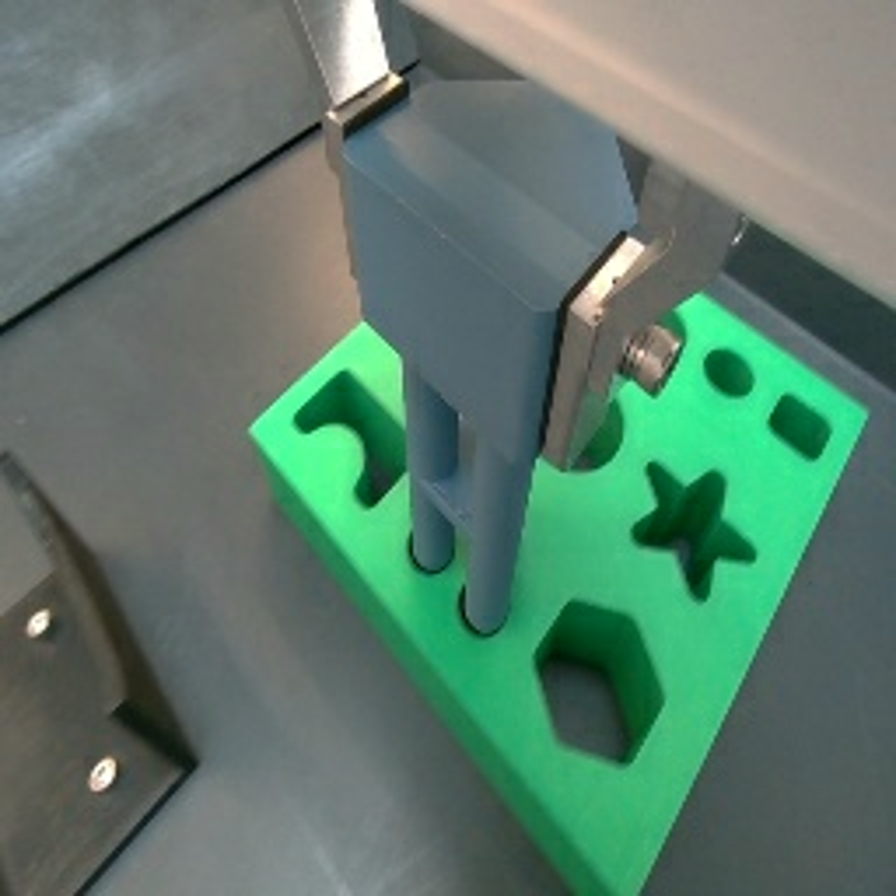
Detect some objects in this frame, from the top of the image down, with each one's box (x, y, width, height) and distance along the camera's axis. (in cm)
- green shape sorting block: [252, 298, 612, 598]; 24.7 cm
- black metal bracket: [0, 455, 196, 441]; 25.7 cm

